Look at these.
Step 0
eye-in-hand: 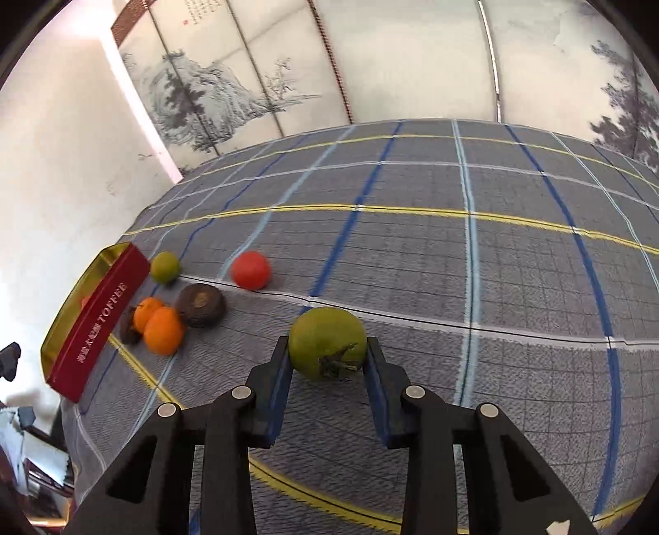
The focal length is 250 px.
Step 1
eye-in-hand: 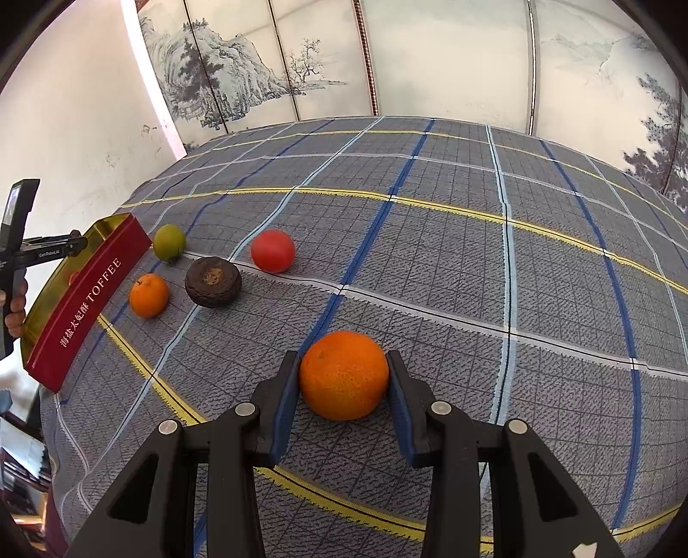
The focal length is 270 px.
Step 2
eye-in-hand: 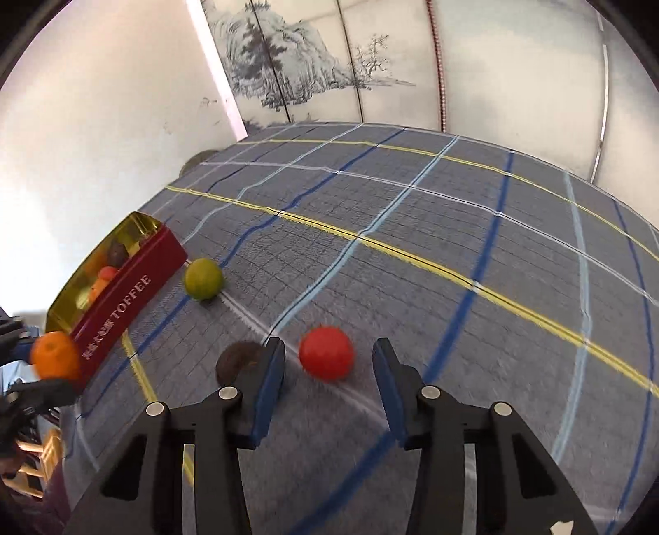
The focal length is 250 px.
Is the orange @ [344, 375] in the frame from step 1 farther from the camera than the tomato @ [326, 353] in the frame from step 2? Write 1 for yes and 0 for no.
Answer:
0
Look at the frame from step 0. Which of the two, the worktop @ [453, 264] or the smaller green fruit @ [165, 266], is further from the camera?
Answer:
smaller green fruit
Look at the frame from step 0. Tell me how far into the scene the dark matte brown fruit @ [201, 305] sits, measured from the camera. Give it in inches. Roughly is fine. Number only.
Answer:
7
